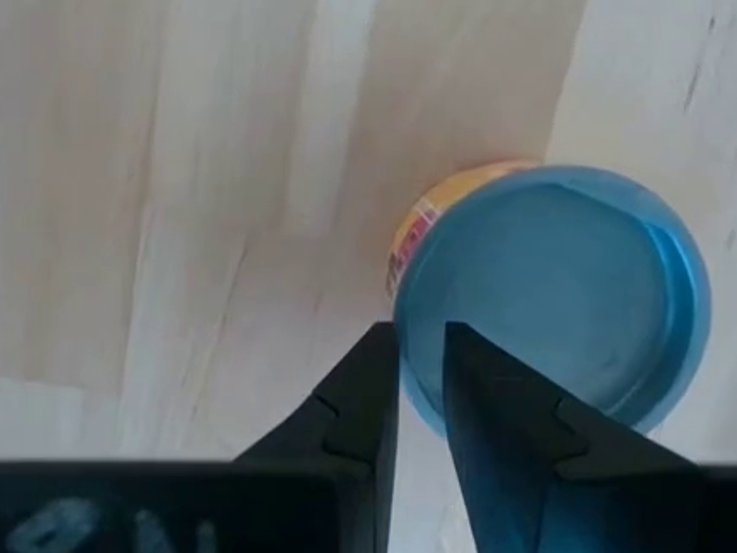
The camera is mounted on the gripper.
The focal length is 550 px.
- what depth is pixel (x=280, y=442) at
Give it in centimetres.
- 6.2 centimetres
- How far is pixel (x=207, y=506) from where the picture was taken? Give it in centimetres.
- 3.4 centimetres
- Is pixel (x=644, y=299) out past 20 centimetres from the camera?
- nope
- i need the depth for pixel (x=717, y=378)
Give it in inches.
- 5.9 inches
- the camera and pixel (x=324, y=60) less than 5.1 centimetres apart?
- nope
